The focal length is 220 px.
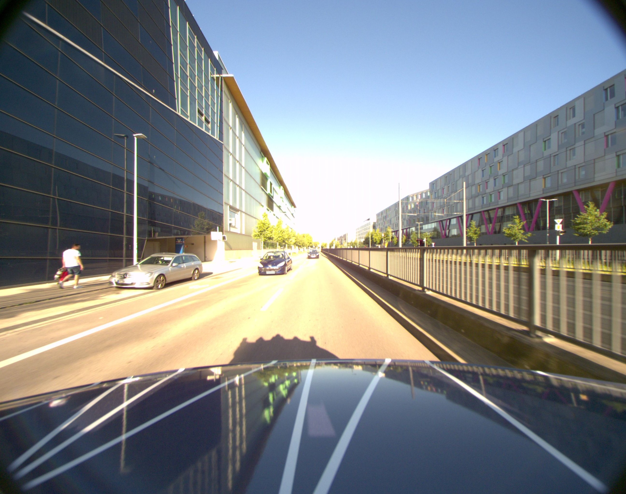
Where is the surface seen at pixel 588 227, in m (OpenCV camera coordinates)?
(34.50, -2.81, 27.63)

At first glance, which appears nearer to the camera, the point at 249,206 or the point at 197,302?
the point at 197,302

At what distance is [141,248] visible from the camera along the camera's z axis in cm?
1451

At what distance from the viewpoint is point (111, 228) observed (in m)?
12.5

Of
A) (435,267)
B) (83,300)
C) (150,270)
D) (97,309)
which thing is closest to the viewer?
(435,267)

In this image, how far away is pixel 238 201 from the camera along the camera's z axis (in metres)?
32.7

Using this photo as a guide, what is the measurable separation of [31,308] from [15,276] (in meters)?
3.58

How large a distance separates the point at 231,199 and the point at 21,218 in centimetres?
2219

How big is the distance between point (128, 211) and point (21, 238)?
5300 millimetres

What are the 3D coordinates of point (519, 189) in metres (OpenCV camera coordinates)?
(46.60, -13.57, 49.85)

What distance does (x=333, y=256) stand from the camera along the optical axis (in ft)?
94.6

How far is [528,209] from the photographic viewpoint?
4950 centimetres

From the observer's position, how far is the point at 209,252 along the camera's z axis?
2730 cm

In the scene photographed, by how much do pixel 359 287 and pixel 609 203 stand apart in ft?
180

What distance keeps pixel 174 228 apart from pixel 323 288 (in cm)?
1509

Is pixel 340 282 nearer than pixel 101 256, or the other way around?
pixel 340 282

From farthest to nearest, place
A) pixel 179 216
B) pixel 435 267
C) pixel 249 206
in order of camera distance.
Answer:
pixel 249 206
pixel 179 216
pixel 435 267

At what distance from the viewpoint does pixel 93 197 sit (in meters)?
11.5

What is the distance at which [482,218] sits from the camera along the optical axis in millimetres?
62751

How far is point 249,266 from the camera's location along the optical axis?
21173 mm

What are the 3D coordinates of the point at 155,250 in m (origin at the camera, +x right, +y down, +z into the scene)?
(-13.36, 0.07, 18.53)

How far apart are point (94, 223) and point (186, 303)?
9.09m

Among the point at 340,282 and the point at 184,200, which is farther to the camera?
the point at 184,200
